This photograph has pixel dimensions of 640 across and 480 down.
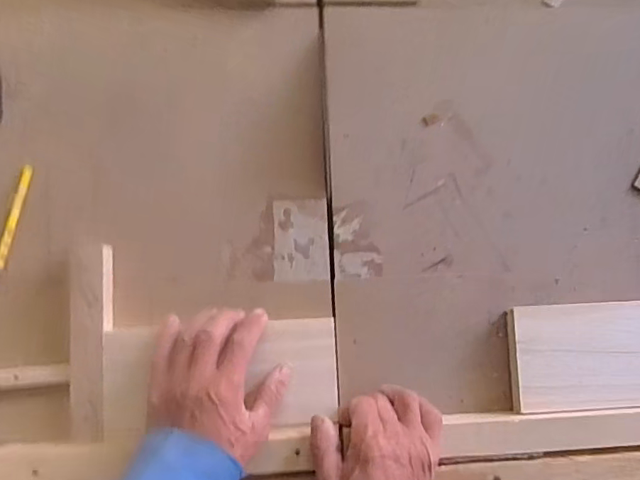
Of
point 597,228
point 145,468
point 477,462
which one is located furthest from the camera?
point 597,228

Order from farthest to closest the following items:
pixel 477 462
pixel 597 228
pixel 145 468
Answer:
pixel 597 228
pixel 477 462
pixel 145 468

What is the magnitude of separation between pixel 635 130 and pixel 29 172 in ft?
2.018

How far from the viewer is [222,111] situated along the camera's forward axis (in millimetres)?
514

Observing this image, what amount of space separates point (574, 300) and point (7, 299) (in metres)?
0.563

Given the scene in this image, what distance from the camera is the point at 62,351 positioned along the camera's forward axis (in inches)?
18.57

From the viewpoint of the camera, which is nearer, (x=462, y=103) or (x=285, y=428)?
(x=285, y=428)

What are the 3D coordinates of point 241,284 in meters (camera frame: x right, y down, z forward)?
(-0.077, 0.045, 0.491)

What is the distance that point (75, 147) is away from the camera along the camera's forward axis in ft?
1.675

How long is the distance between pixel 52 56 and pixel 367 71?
31.2cm

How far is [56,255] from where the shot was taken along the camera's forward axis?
499 millimetres

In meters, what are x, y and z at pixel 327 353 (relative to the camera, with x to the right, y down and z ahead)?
(0.008, 0.111, 0.467)

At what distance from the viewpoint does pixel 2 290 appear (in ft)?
1.634

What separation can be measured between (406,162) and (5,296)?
420mm

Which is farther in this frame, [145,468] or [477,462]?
[477,462]

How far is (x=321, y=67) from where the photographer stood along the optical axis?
1.689ft

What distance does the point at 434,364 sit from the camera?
0.476m

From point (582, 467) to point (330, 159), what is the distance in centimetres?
37.9

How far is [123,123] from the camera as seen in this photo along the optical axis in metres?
0.516

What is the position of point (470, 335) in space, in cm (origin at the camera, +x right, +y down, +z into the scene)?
(15.3, 9.7, 47.9)

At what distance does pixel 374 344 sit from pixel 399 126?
225 mm

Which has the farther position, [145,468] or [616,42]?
[616,42]

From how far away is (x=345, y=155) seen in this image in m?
0.504
